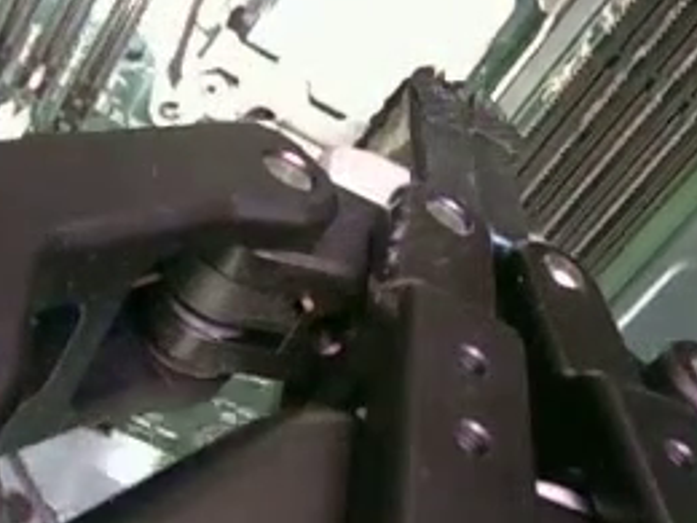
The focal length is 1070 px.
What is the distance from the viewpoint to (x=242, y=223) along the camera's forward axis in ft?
0.337

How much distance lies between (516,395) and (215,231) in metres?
0.032

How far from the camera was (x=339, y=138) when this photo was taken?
23.8 centimetres

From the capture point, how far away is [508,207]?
0.141m

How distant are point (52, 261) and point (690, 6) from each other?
0.178 meters

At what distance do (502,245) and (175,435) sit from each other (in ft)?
0.593

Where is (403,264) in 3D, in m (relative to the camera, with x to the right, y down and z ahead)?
(0.006, 0.000, 0.108)

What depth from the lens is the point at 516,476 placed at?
8.2cm

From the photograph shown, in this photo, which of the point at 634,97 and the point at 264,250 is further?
the point at 634,97

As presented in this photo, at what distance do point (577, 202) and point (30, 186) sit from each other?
0.181m

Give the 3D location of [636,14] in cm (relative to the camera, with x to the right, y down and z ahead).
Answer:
(6.2, -5.3, 22.5)

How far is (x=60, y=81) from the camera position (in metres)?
0.234

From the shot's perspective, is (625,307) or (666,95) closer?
(666,95)

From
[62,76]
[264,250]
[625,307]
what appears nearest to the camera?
[264,250]

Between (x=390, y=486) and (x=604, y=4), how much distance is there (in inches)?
6.83

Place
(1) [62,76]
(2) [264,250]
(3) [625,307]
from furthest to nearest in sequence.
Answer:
1. (3) [625,307]
2. (1) [62,76]
3. (2) [264,250]

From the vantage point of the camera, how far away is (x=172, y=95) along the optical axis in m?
0.238

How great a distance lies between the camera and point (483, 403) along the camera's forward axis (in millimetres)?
88

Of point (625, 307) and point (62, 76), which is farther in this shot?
point (625, 307)

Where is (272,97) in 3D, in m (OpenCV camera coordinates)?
(-0.017, -0.036, 0.232)

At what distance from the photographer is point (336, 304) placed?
0.114 m

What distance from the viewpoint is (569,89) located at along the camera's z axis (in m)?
0.235

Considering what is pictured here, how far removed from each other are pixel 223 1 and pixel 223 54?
0.011 metres
